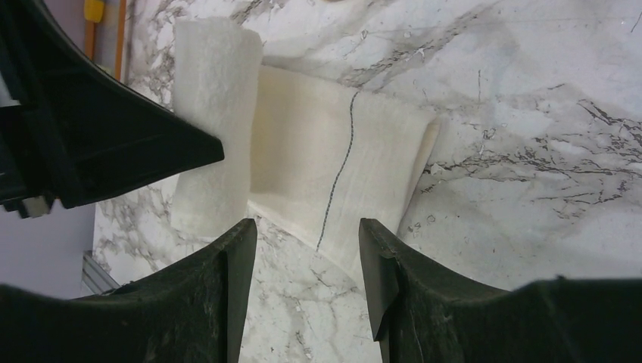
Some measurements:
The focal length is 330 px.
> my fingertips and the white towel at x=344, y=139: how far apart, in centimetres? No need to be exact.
approx. 16 centimetres
